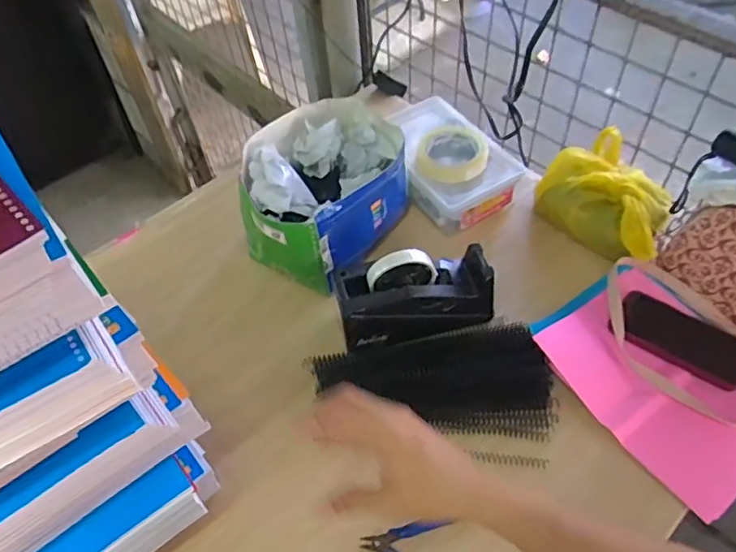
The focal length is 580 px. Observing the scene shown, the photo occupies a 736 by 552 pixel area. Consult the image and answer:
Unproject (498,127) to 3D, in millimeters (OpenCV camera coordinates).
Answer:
(226, -251, 1022)

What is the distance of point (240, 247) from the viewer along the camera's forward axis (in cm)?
91.3

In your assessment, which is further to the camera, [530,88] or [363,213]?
[530,88]

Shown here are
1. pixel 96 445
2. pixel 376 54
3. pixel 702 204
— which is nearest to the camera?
pixel 96 445

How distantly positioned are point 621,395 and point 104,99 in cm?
241.5

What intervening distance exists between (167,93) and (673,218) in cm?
191.4

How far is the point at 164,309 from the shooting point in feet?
2.864

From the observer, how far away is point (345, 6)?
3.512 ft

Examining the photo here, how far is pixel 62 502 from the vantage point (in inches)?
19.79

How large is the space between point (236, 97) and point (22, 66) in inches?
40.82

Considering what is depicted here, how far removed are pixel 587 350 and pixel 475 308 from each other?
0.172 m

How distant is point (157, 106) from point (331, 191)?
165.0 centimetres

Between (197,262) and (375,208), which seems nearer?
(375,208)

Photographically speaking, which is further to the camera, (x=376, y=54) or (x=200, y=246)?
(x=376, y=54)

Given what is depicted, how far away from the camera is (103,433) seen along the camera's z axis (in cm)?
46.2

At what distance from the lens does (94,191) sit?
8.296 ft

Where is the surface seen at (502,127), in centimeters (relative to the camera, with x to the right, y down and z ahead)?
(23.1, -25.1, 101.3)

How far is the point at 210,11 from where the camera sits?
1.562 meters

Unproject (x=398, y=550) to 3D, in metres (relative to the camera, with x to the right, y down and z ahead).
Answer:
(0.033, 0.293, 0.589)

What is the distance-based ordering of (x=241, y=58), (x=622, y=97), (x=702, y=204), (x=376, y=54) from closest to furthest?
(x=702, y=204) → (x=622, y=97) → (x=376, y=54) → (x=241, y=58)

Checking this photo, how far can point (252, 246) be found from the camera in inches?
34.05

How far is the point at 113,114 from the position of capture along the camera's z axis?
100.33 inches

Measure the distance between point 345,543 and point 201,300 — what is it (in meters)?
0.446
